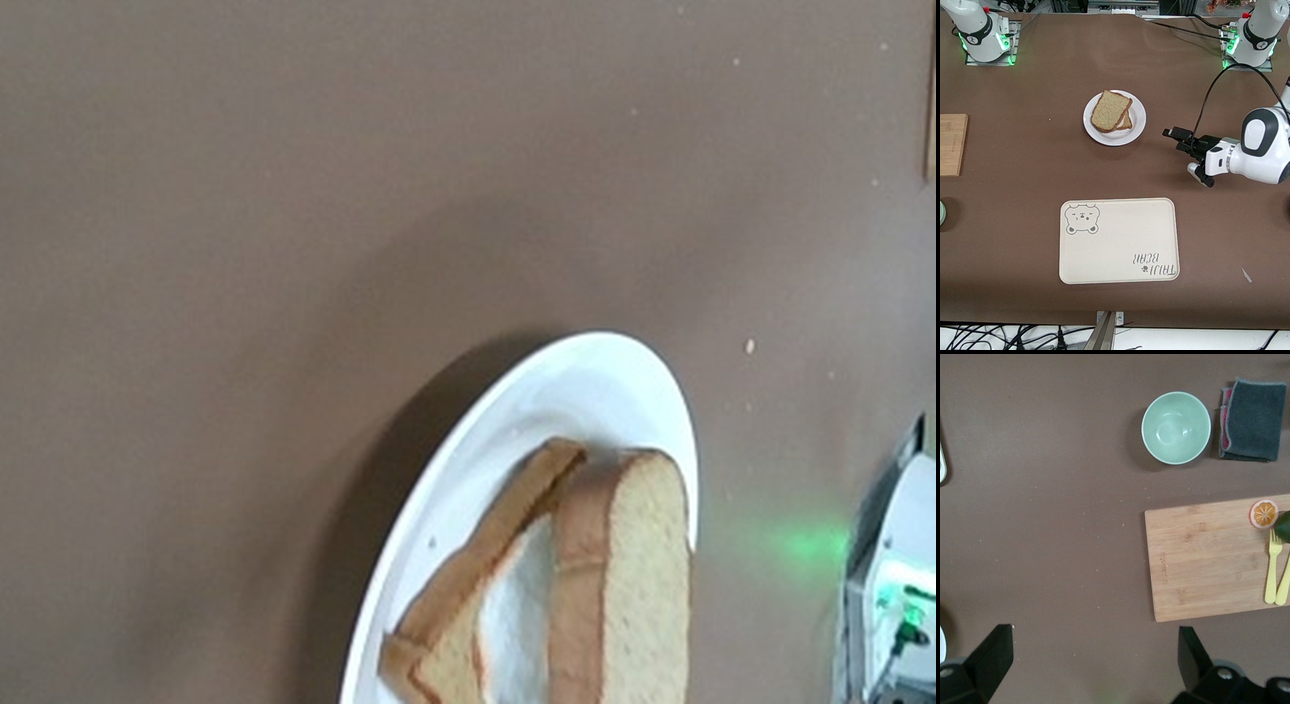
Operator: How much deeper does the spot at (829, 607) sit in the image than the spot at (452, 36)?
Robot: approx. 47.0 cm
Operator: Is the spot at (755, 196) located more distant from the camera compared to the spot at (918, 256)? Return a boolean.
Robot: false
Operator: The spot at (749, 377) is how far from the camera?
Robot: approx. 58.0 cm
Operator: Does the spot at (133, 311) appear closer to the camera than the spot at (452, 80) in this picture? Return a boolean.
Robot: true
Operator: Distance from the spot at (749, 377) to the spot at (452, 80)?
Robot: approx. 30.6 cm
